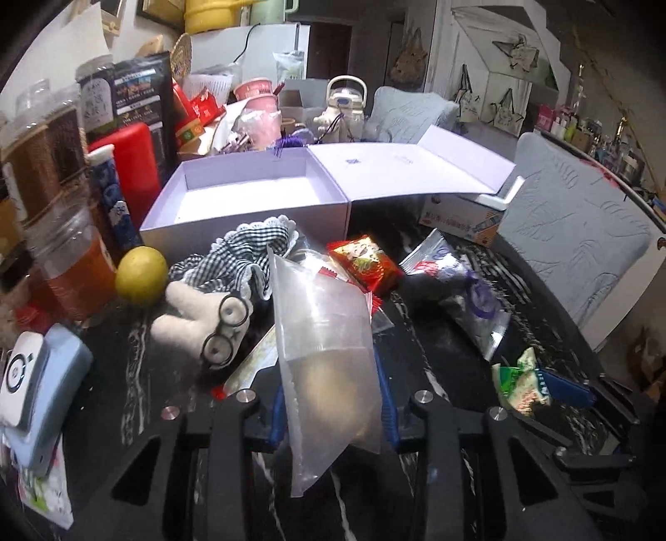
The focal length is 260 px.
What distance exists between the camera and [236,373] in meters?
0.160

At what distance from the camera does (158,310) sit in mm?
205

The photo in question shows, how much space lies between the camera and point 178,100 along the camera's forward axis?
0.287m

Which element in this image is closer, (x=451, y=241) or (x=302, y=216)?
(x=302, y=216)

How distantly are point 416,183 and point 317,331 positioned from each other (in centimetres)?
26.4

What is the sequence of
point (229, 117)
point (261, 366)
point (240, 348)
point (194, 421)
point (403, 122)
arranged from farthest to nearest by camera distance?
point (403, 122), point (229, 117), point (240, 348), point (261, 366), point (194, 421)

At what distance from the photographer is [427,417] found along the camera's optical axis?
0.068 metres

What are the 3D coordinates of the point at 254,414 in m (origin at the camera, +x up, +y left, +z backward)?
(-0.044, 0.025, -0.073)

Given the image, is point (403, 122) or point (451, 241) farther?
point (403, 122)

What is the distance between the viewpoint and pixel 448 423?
63mm

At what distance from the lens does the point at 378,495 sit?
0.118 metres

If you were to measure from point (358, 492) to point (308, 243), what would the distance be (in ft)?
0.701

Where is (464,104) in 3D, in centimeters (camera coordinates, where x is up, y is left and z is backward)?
(144.0, -108.1, -149.5)

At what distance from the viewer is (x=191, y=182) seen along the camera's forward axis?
1.207ft

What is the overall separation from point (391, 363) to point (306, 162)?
0.403 meters

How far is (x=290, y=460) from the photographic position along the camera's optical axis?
0.438ft

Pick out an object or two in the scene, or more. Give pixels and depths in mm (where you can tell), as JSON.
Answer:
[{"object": "red snack pack", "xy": [366, 262], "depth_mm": 234}, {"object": "open lavender box", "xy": [250, 200], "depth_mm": 354}, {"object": "clear plastic pouch", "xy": [325, 333]}, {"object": "checked cloth", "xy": [245, 249], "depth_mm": 194}, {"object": "lemon", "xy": [142, 274], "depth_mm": 178}]

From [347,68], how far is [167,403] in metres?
4.180
